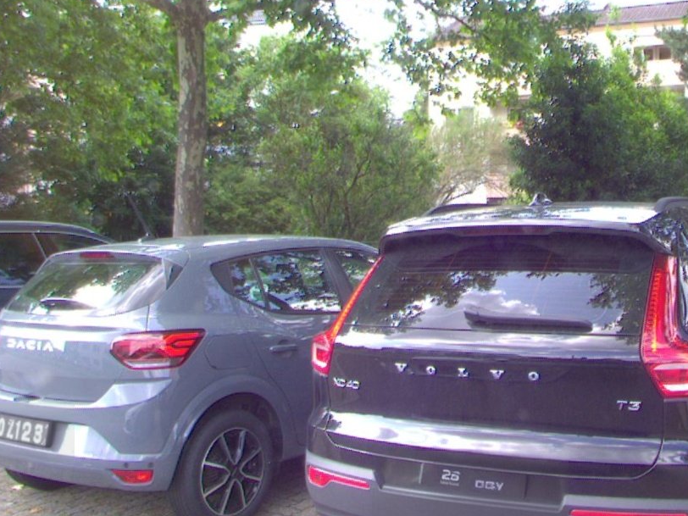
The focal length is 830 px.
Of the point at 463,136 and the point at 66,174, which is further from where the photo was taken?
the point at 463,136

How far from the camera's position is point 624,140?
14.2 meters

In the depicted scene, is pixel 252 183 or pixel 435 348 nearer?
pixel 435 348

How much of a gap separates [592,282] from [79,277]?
352 centimetres

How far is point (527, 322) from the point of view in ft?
8.96

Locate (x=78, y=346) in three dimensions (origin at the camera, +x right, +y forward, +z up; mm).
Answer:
(-1305, 4374, -423)

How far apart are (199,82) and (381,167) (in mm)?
7461

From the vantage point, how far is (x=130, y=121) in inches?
950

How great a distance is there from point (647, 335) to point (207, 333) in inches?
95.0

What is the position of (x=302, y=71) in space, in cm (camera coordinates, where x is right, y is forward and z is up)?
(-43, 921, 196)

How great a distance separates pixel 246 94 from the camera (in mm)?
37556

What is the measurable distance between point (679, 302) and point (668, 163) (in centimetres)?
1249

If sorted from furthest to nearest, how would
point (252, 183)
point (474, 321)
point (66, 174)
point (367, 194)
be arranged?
1. point (252, 183)
2. point (66, 174)
3. point (367, 194)
4. point (474, 321)

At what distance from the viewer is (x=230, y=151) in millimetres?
37727

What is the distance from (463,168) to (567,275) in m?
27.1

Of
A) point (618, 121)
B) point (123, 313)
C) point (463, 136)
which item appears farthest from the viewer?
point (463, 136)

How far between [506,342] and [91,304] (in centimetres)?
251

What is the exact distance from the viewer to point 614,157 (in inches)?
585

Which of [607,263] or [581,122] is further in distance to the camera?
[581,122]

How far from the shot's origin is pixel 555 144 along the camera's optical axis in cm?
1428

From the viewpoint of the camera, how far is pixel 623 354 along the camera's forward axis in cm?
258

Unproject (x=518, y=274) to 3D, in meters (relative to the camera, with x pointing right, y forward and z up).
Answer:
(0.66, 3.06, -0.06)

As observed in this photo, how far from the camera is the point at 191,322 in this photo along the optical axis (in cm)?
436
